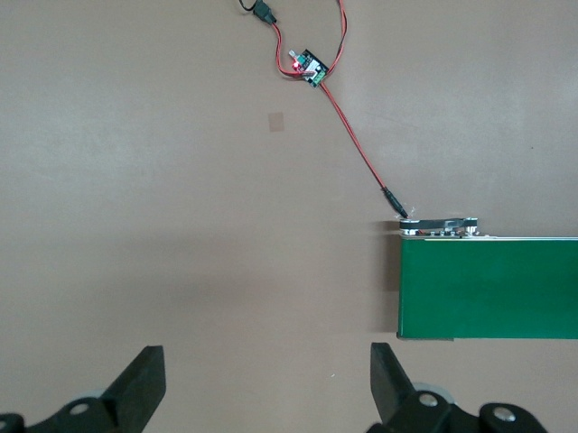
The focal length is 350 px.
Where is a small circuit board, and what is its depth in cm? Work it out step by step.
Location: (305, 62)
Endpoints: (290, 51), (322, 79)
Size in pixels = √((322 − 290)² + (79 − 51)²) = 43 px
Actual size ≈ 6.6 cm
Depth = focal length × actual size / size in pixels = 350 × 6.6 / 43 = 53.7 cm
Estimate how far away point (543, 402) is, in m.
0.591
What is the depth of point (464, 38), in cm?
52.8
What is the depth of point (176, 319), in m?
0.602
